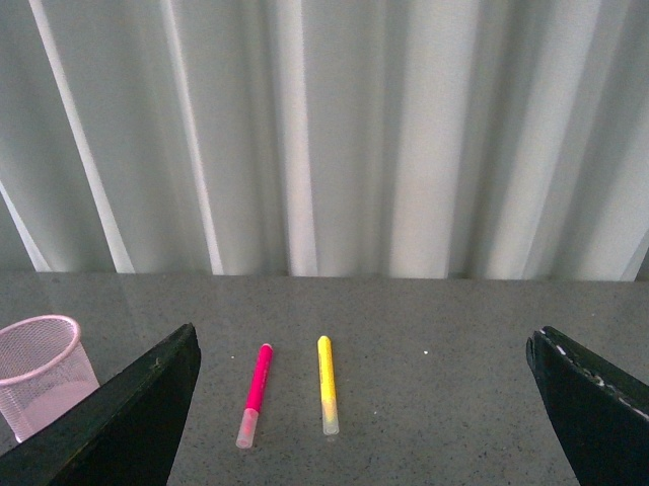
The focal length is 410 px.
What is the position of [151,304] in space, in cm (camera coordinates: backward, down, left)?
(-59.8, 8.4, 25.8)

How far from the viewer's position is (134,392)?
7.3 cm

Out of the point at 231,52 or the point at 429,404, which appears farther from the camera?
the point at 231,52

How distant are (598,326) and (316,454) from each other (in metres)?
0.416

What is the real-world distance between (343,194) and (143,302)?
340 millimetres

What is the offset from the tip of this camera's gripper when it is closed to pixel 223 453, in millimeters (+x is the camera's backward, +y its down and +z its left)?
(-283, 174, 105)

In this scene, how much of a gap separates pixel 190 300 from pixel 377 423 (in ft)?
1.113

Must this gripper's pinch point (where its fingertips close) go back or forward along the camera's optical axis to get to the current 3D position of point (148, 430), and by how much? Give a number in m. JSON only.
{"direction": "back", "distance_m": 0.023}

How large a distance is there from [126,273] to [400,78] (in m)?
0.527

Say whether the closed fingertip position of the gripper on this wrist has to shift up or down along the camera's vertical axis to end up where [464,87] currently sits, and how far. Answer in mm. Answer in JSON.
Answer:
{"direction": "up", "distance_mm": 223}

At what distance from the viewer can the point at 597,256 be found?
619mm

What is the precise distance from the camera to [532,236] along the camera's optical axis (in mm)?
589

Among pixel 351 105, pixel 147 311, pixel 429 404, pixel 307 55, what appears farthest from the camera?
pixel 147 311

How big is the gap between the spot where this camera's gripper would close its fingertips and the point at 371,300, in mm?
503

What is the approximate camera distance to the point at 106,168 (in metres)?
0.572

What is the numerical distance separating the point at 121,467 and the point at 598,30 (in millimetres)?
600

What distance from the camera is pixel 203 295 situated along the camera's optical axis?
61.7 centimetres

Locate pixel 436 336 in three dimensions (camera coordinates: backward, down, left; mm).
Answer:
(-521, 115, -144)

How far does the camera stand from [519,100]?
20.49 inches

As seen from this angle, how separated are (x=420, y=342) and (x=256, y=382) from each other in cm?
21.0

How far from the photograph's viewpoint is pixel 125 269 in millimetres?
671

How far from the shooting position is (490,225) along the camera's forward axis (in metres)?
0.625

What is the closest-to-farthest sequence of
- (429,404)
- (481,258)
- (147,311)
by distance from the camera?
(429,404) < (147,311) < (481,258)

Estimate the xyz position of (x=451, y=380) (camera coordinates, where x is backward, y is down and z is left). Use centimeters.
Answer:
(-45.7, 15.0, -14.4)

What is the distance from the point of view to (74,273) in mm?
677

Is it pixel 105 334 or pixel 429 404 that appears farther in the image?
pixel 105 334

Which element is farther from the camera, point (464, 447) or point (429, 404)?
point (429, 404)
